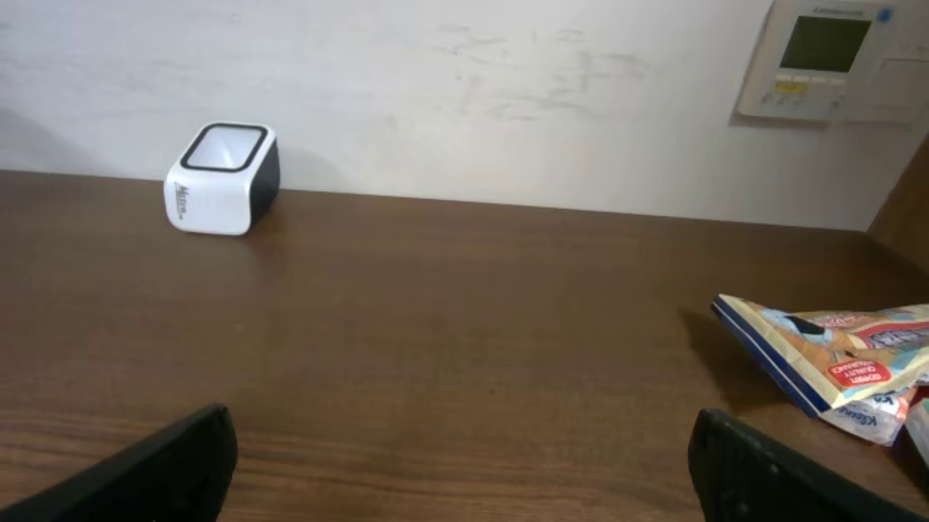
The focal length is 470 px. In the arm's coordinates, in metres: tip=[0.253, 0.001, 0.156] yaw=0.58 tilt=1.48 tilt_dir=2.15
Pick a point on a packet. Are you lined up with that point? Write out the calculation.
Packet: at (839, 357)
Spot straight below the gripper: below the picture
Error right in the picture ≈ 0.235 m
Error up in the picture ≈ 0.152 m
Picture right, in the arm's axes = (cos(yaw), sin(yaw)) = (cos(0.58), sin(0.58)) = (0.836, 0.548)
Picture up, in the arm's axes = (-sin(yaw), cos(yaw)) = (-0.548, 0.836)
Move = error right × picture right + error up × picture up = 0.235 × (0.836, 0.548) + 0.152 × (-0.548, 0.836) = (0.113, 0.256) m
Target = tip + move = (0.253, 0.001) + (0.113, 0.256) = (0.366, 0.257) m
Distance to move = √(0.113² + 0.256²) = 0.280 m
Lined up (within 0.02 m)? 0.280 ≥ 0.02, so no
